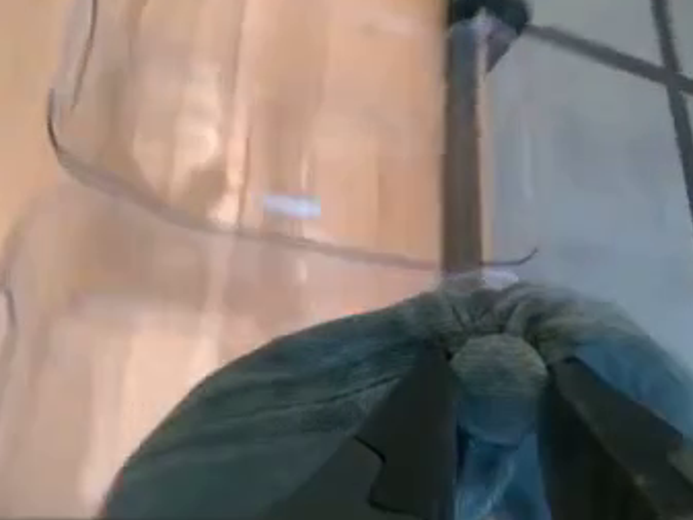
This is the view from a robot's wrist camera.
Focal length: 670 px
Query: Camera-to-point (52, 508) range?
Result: 33.9 centimeters
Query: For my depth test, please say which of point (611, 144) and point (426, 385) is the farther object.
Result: Point (611, 144)
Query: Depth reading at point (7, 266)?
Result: 37.7 centimeters
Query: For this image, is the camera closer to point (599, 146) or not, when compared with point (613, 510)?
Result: Nope
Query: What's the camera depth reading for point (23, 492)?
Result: 33.8 centimeters
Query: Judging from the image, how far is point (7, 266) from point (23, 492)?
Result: 11.9 centimeters
